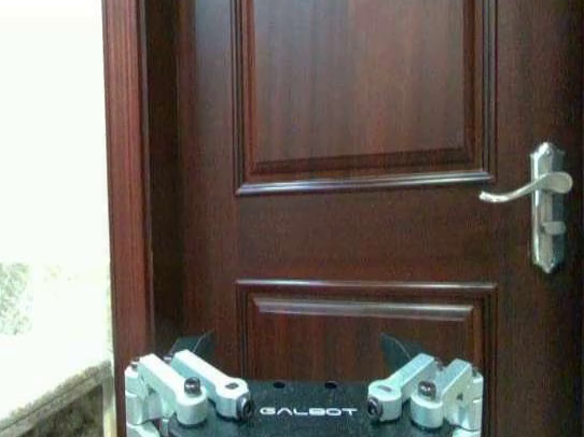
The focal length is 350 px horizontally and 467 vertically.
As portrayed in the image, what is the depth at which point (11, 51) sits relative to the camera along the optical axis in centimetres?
66.1

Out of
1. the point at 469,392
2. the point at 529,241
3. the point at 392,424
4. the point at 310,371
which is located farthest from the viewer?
the point at 310,371

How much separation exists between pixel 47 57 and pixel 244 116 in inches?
14.94

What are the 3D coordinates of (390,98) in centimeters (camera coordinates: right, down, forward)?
(16.5, -15.1, 59.4)

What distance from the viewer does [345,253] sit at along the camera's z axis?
0.614 metres

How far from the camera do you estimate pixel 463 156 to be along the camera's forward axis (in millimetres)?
569

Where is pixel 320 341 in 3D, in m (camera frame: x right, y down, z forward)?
(0.050, 0.166, 0.625)

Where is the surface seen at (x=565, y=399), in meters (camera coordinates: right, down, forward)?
(0.413, 0.206, 0.538)

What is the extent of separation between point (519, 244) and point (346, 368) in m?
0.314

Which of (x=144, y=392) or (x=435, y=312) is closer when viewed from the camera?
(x=144, y=392)

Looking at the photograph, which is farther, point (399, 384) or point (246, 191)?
point (246, 191)

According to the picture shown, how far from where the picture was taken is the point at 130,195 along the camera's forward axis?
0.579m

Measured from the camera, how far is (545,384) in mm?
545

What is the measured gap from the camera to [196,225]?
2.209 feet

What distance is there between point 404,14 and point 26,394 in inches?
27.91

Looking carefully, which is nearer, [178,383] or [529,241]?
[178,383]

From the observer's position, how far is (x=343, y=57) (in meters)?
0.611

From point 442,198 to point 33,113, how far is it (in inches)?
29.56

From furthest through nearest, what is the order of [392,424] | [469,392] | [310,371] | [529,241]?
[310,371], [529,241], [469,392], [392,424]

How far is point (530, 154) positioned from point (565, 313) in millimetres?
187

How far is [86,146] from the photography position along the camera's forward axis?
619mm

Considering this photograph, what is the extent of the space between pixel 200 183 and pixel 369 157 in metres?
0.316

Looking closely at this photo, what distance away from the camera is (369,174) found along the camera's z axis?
1.980 ft
